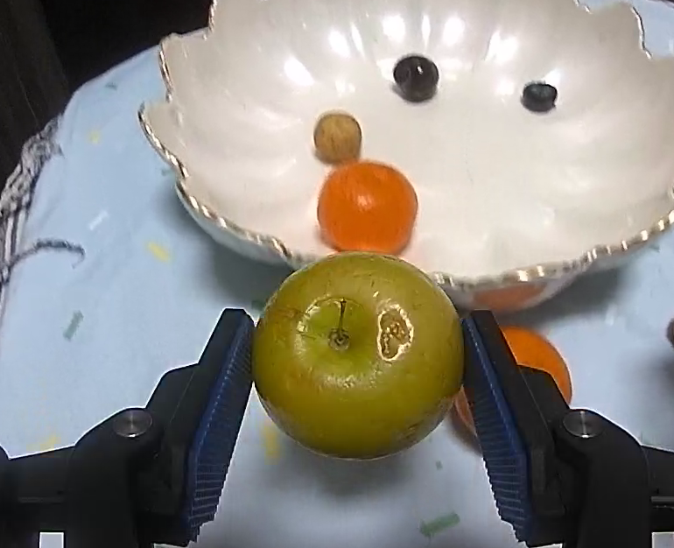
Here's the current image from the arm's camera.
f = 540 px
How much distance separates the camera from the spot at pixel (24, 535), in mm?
65 mm
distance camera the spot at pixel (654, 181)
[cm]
21.3 cm
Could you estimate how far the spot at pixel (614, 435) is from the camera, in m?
0.072 m
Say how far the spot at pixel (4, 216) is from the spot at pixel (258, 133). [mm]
172 mm
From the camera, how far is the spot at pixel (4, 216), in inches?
11.4 in
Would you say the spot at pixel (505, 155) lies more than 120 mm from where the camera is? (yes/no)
yes
